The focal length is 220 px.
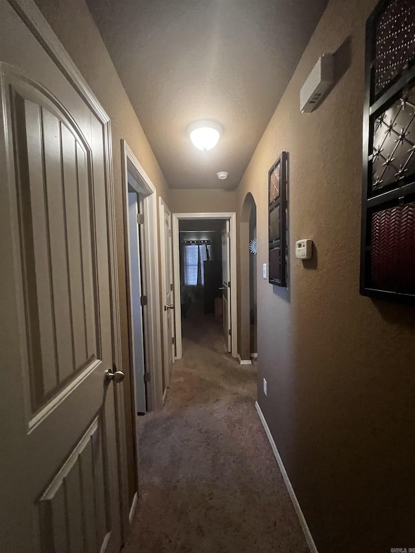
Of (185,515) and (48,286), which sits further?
(185,515)

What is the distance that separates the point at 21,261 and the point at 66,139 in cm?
44

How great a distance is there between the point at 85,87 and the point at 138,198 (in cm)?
116

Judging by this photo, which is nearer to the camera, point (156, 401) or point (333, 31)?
point (333, 31)

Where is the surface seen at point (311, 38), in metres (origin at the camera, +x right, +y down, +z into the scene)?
(0.46, -1.06, 1.00)

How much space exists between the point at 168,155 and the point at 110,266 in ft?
4.97

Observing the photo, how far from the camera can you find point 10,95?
51 cm

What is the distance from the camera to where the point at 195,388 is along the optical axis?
8.27 feet

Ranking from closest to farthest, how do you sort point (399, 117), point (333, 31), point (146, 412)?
point (399, 117) → point (333, 31) → point (146, 412)

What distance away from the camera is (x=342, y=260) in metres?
0.86

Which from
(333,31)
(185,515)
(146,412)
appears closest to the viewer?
(333,31)

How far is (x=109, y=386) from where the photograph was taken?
1.02m

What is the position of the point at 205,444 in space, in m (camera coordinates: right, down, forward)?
(-0.02, 1.30, 1.73)

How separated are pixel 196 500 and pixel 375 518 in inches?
40.1

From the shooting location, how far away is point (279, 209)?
4.53 ft

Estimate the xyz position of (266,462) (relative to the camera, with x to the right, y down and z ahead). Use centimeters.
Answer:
(41, 129, 156)

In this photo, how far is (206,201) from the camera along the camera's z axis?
3049 millimetres

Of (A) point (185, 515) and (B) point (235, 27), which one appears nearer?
(B) point (235, 27)

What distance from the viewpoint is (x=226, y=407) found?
2166 mm

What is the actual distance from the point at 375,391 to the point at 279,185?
113 centimetres

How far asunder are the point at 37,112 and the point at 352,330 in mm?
1172

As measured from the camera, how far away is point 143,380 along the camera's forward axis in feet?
6.88

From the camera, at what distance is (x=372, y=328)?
71 centimetres
